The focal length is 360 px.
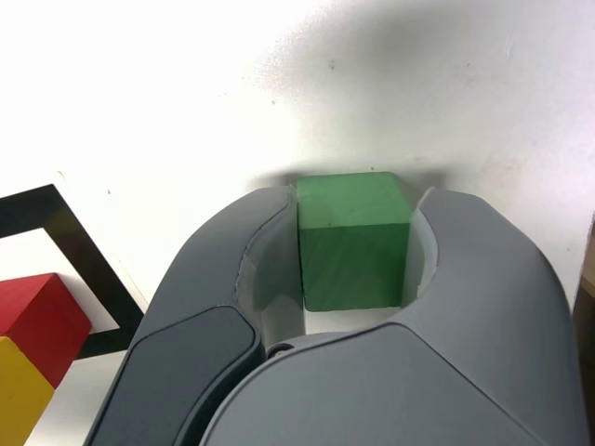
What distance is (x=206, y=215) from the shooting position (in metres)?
0.165

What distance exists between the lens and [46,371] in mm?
165

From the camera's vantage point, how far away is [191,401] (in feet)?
0.201

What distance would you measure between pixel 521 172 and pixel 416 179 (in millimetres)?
45

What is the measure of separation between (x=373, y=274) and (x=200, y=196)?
82mm

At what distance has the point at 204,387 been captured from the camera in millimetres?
63

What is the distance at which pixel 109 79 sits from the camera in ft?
0.435

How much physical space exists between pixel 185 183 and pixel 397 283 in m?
0.096

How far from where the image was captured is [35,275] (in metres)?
0.181

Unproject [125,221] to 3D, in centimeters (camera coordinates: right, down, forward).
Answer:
(-7.7, -0.1, 16.5)

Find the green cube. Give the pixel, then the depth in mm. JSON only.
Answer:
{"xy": [353, 240], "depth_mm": 116}

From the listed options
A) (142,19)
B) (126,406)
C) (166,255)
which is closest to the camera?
(126,406)

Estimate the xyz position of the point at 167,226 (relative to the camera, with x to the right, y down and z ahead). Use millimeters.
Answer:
(-58, 1, 167)

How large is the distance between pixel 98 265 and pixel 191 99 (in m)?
0.098

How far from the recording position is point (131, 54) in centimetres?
12.8

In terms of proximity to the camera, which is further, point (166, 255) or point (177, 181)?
point (166, 255)

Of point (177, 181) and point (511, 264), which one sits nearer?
point (511, 264)

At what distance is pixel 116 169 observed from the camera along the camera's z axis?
0.497 feet
